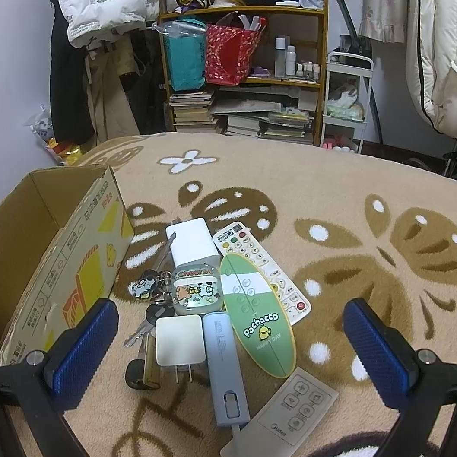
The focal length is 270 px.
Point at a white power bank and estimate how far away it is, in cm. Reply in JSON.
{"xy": [191, 245], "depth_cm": 30.8}
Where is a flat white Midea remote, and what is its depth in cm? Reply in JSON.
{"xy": [284, 416], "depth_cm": 17.7}
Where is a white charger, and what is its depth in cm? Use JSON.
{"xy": [179, 341], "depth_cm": 22.6}
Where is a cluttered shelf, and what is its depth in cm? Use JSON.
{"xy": [245, 53], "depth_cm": 87.7}
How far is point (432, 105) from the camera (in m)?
0.595
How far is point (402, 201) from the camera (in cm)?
38.1
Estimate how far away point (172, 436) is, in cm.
17.2
